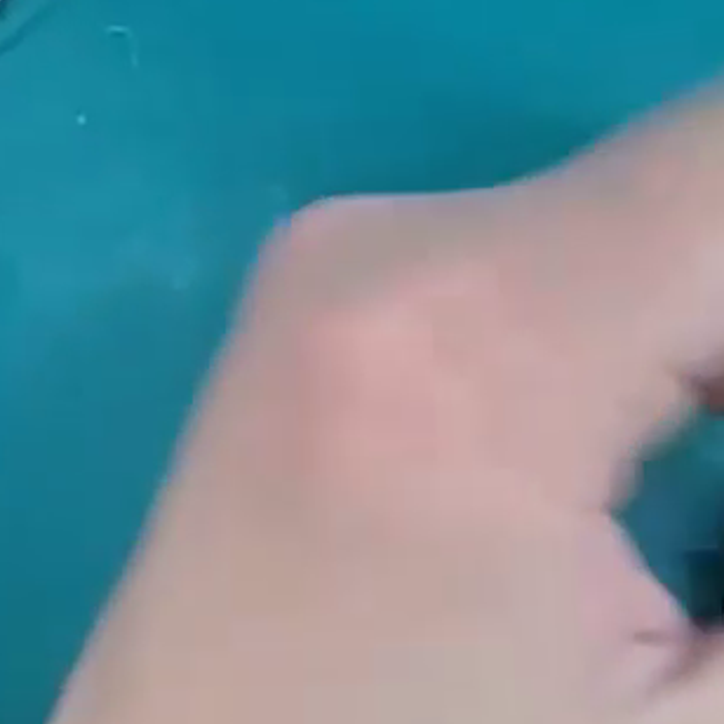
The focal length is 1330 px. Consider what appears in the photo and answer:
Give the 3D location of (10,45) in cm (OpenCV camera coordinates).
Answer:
(-5.5, -5.0, 22.1)

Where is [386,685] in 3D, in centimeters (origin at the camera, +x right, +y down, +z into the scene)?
(0.2, 2.9, 11.7)

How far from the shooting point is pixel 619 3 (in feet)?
0.743

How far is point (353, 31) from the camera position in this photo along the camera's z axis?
0.741 feet

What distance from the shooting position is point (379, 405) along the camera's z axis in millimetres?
110

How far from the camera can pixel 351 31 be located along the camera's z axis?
0.226 m

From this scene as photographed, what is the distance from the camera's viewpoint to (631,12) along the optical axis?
227 millimetres

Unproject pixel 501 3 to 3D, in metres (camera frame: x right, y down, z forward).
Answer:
(0.024, -0.060, 0.226)

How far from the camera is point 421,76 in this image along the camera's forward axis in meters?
0.228

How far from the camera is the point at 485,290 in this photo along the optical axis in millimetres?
109

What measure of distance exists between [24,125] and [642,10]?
104 millimetres

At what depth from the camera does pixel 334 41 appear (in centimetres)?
22.6

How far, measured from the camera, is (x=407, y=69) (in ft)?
0.746
